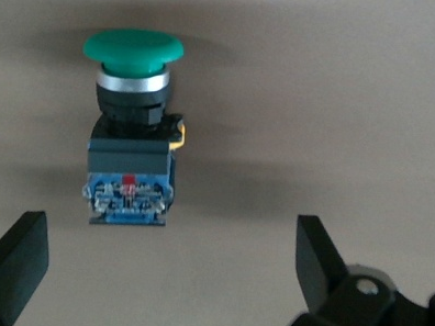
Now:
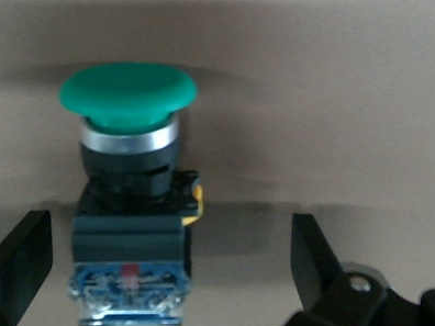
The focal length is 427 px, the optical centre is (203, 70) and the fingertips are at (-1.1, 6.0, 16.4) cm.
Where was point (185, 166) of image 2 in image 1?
[172, 111]
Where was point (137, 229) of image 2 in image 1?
[136, 150]
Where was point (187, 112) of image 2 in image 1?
[176, 74]
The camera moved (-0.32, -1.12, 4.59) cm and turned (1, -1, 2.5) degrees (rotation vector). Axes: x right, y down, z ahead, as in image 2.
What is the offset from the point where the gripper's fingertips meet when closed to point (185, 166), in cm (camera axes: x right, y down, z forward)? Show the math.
Same point in image 1: (172, 111)
Lens distortion: small
Without the rotation = (172, 111) rotated by (-1, 1, -2.5) degrees = (181, 120)
Disparity in y = 120 - 166 = -46 px
Pixels from centre = 120 - 70 = 50 px
Depth = (focal length * move down - pixels from centre * move ahead) / disparity = (427 * (-1.12) - 50 * 4.59) / (-46) = (-478.24 - 229.5) / (-46) = -707.74 / (-46) = 15.4 cm
Right of the camera = (x - centre x) * depth / focal length = (185 - 203) * 15.4 / 427 = -0.6 cm
Down from the camera = (y - centre y) * depth / focal length = (166 - 70) * 15.4 / 427 = 3.5 cm
Offset = (right, down, depth) - fingertips = (-0.6, 3.5, 15.4) - (-1.1, 6.0, 16.4) = (0.5, -2.5, -1.0) cm
If I closed now, would that point be between the fingertips? no
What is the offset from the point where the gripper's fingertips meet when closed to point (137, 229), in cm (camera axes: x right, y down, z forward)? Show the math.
Same point in image 1: (136, 150)
Lens distortion: small
Without the rotation = (136, 150) rotated by (-1, 1, -2.5) degrees = (147, 160)
Disparity in y = 160 - 229 = -69 px
Pixels from centre = 160 - 70 = 90 px
Depth = (focal length * move down - pixels from centre * move ahead) / disparity = (427 * (-1.12) - 90 * 4.59) / (-69) = (-478.24 - 413.1) / (-69) = -891.34 / (-69) = 12.9 cm
Right of the camera = (x - centre x) * depth / focal length = (137 - 203) * 12.9 / 427 = -2.0 cm
Down from the camera = (y - centre y) * depth / focal length = (229 - 70) * 12.9 / 427 = 4.8 cm
Offset = (right, down, depth) - fingertips = (-2.0, 4.8, 12.9) - (-1.1, 6.0, 16.4) = (-0.9, -1.2, -3.5) cm
If I closed now, would that point be between the fingertips? maybe
